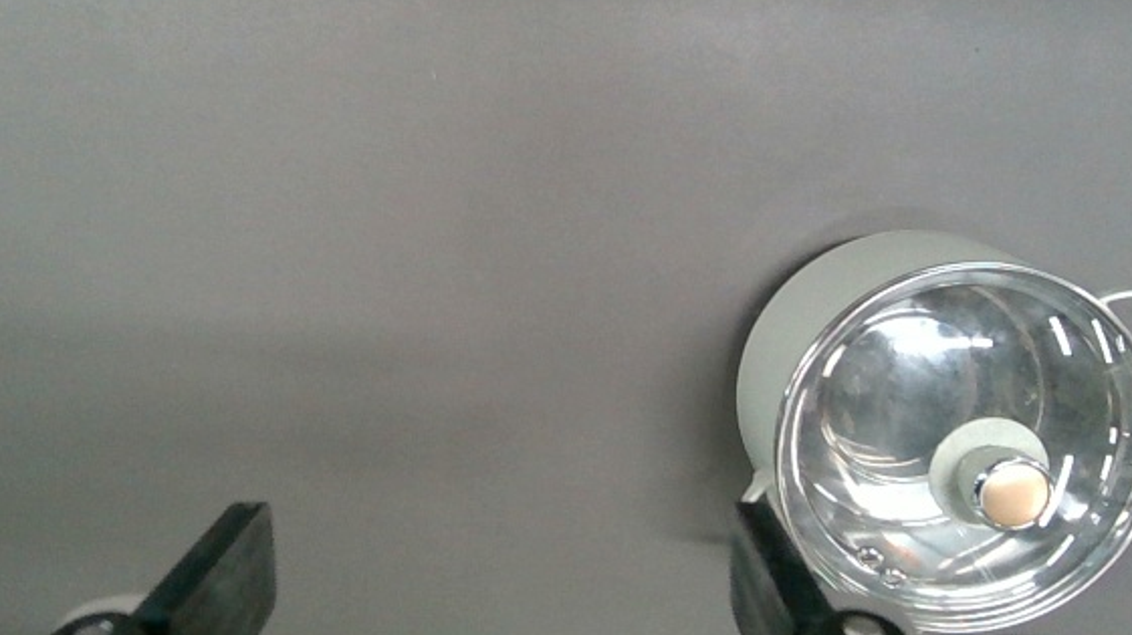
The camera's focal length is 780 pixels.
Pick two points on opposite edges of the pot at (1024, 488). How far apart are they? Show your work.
True size: about 23.1 cm
Edges: (895, 604), (998, 252)
Size in the image = sqrt((998 - 895)^2 + (604 - 252)^2) = 367 px
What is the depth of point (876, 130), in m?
0.584
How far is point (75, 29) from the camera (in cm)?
59.4
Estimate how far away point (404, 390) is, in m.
0.631
